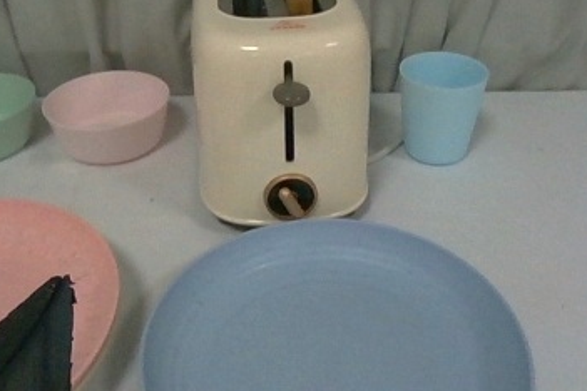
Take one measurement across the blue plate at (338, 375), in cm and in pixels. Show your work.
Actual size ≈ 22.2 cm
Opposite edges: (142, 371), (530, 371)
Apparent size = 530 − 142 = 388 px
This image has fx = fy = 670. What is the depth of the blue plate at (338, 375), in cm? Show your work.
Depth = focal length × actual size / apparent size = 670 × 22.2 / 388 = 38.3 cm
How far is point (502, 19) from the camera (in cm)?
68.0
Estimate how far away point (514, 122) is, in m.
0.677
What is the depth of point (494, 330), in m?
0.410
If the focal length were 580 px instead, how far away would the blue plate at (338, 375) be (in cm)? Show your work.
Depth = focal length × actual size / apparent size = 580 × 22.2 / 388 = 33.2 cm
